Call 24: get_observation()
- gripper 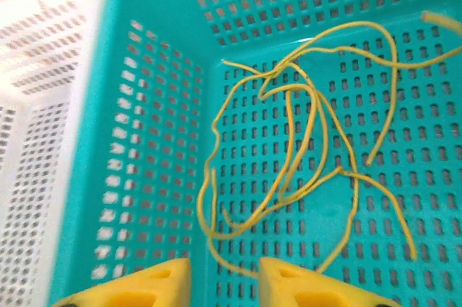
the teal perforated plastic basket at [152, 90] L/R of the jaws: left
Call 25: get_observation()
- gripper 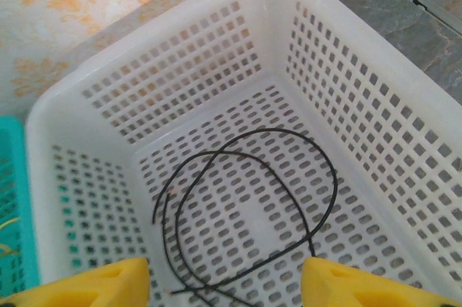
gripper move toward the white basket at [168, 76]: left: 5.5 cm, then up: 1.5 cm, then forward: 22.9 cm
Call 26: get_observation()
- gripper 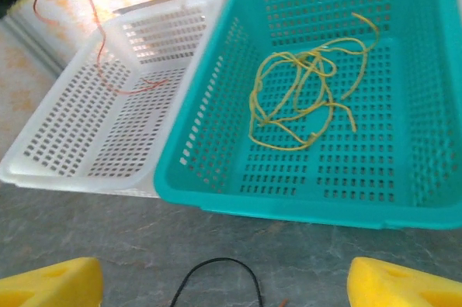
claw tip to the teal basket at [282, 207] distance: 14.3 cm
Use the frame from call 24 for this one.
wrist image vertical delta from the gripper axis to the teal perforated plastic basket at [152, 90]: up: 2.0 cm
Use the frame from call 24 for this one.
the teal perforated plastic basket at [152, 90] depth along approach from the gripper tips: 15.3 cm
